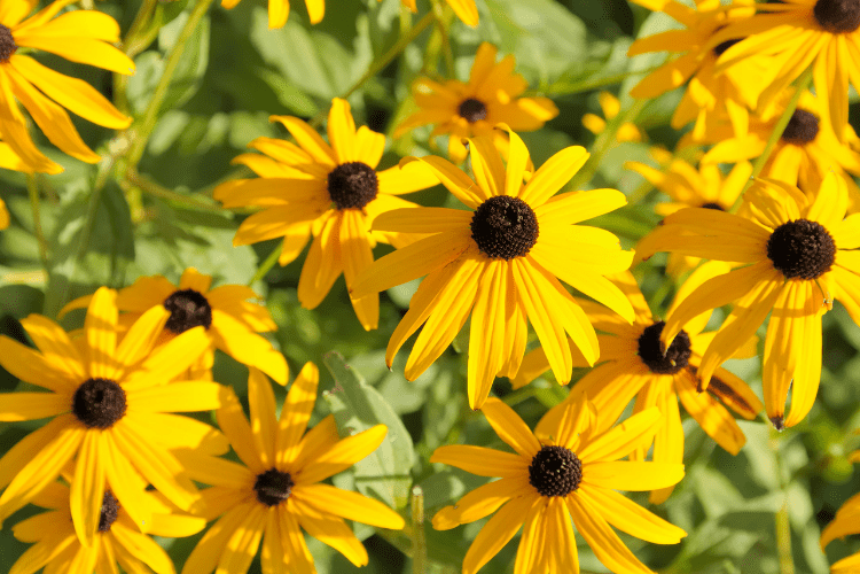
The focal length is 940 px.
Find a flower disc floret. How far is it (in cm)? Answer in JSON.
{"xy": [802, 249], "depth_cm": 23.6}
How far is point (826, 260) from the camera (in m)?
0.24
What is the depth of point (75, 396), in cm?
24.2
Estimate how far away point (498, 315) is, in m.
0.23
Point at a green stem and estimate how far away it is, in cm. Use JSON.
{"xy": [776, 132], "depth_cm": 25.9}
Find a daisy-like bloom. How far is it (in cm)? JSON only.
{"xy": [502, 264], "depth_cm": 23.2}
